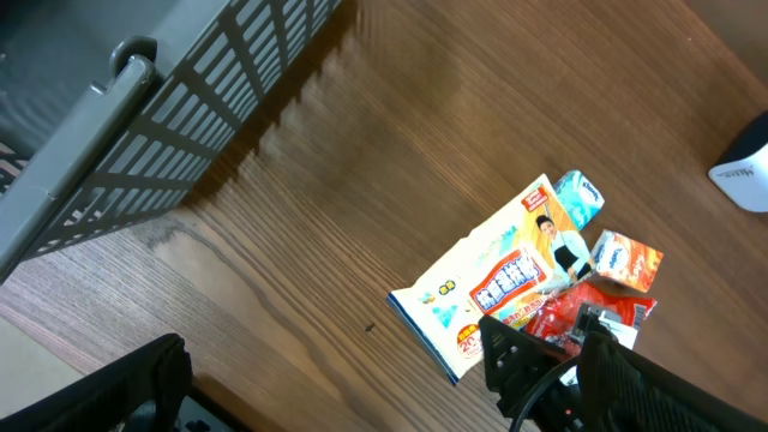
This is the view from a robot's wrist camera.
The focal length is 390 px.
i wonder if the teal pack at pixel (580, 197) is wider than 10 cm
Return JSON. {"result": false}
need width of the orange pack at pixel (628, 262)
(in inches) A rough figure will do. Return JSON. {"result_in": 2}
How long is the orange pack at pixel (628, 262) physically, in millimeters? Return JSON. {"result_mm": 77}
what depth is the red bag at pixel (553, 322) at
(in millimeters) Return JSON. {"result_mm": 441}
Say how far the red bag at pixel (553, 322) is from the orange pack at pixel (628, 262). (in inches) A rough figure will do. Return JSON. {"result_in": 4}
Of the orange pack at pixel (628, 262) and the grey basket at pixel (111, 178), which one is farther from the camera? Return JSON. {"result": "orange pack"}
